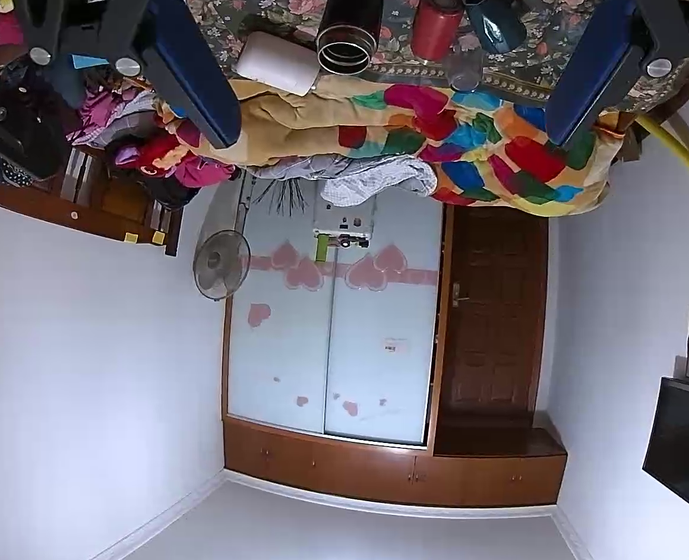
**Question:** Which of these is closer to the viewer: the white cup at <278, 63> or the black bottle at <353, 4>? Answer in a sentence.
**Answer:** Between the white cup at <278, 63> and the black bottle at <353, 4>, the one that comes first in depth is the black bottle.

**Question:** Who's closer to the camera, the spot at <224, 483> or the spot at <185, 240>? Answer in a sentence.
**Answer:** Between the spot at <224, 483> and the spot at <185, 240>, the lens is nearest to the spot at <185, 240>.

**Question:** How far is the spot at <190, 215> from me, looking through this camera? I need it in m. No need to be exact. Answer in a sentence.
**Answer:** The distance from the camera to the spot at <190, 215> comes out to 2.1 meters.

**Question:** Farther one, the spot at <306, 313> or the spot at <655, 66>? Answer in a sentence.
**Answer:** Of the spot at <306, 313> and the spot at <655, 66>, the one farther from the camera is the spot at <306, 313>.

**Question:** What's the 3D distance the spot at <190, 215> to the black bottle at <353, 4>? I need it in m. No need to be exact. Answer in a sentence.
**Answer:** The vector from the spot at <190, 215> to the black bottle at <353, 4> has a length of 2.1 meters.

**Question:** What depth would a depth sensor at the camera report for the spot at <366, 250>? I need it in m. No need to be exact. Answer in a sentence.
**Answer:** Seen from the camera, the spot at <366, 250> lies at a depth of 2.5 meters.

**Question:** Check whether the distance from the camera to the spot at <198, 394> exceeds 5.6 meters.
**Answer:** No

